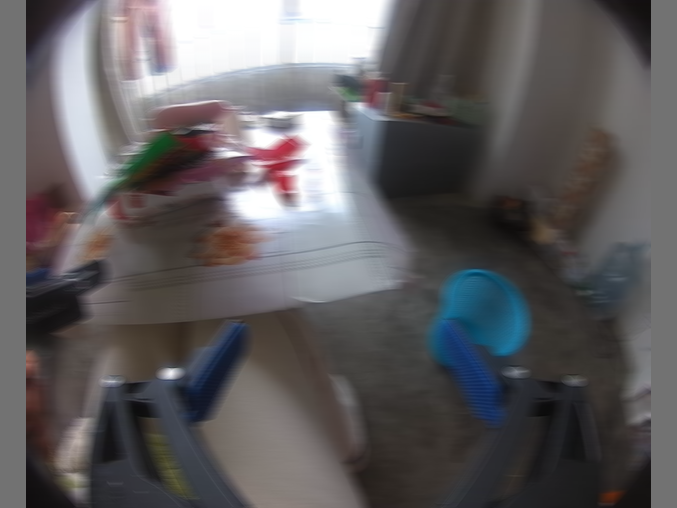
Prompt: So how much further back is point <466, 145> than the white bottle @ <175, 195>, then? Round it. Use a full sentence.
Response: The front-to-back separation from the white bottle @ <175, 195> back to point <466, 145> is 30 in.

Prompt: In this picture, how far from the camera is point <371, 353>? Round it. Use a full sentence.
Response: In camera coordinates, point <371, 353> has a depth of 25 in.

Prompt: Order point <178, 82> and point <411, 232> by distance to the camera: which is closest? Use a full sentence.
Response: The nearer to the camera, of point <178, 82> and point <411, 232>, is point <411, 232>.

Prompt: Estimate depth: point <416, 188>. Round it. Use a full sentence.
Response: Along the camera's viewing axis, point <416, 188> is 45 in out.

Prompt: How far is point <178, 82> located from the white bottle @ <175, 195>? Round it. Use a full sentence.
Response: In the real scene, point <178, 82> and the white bottle @ <175, 195> are separated by 86 in, point to point.

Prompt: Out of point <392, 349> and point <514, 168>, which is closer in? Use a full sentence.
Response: Comparing how far point <392, 349> and point <514, 168> are from the camera, the nearer is point <392, 349>.

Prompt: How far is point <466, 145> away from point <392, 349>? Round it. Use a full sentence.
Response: The direct distance between point <466, 145> and point <392, 349> works out to 41 in.

